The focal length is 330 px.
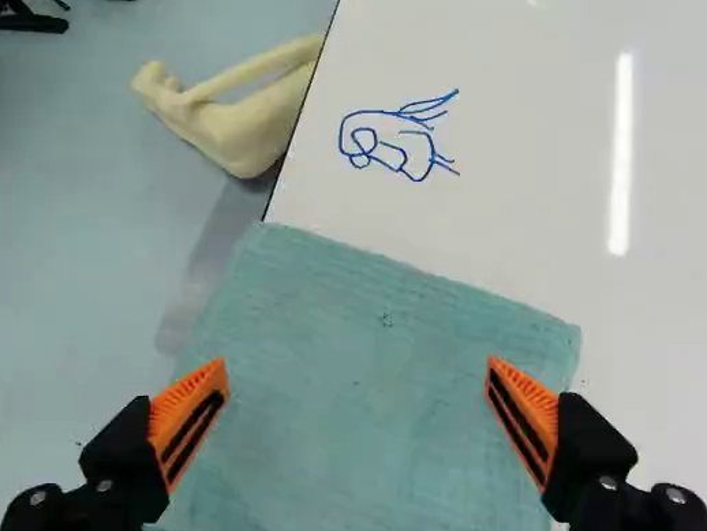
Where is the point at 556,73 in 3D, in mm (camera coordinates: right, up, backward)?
(169, 160, -283)

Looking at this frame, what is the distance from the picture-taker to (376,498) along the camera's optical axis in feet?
0.52

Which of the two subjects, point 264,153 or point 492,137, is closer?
point 492,137

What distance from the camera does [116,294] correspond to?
3.573 feet

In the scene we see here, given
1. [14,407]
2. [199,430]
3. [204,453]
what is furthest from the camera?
[14,407]

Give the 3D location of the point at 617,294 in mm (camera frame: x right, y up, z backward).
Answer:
(169, -18, -205)

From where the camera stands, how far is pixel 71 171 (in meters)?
1.31

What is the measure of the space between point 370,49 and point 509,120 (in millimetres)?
136

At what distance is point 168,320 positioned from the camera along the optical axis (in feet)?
3.41

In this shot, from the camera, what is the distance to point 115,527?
8.5 cm

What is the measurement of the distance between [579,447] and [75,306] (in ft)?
4.64

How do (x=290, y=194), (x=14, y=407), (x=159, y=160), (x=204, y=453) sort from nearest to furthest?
(x=204, y=453), (x=290, y=194), (x=14, y=407), (x=159, y=160)

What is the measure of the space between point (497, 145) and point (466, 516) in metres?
0.25

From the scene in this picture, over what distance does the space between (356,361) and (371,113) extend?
198mm

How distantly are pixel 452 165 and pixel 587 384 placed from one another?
0.17 m

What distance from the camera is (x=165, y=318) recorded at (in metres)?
1.04

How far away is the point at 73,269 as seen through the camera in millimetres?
1139

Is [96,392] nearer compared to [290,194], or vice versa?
[290,194]

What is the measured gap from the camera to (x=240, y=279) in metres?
0.22

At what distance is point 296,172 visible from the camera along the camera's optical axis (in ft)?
0.85

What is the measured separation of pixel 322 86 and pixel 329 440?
10.72 inches

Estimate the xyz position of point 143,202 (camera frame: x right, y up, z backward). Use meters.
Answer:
(-0.775, 0.230, -1.223)

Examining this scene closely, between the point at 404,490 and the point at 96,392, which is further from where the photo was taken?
the point at 96,392
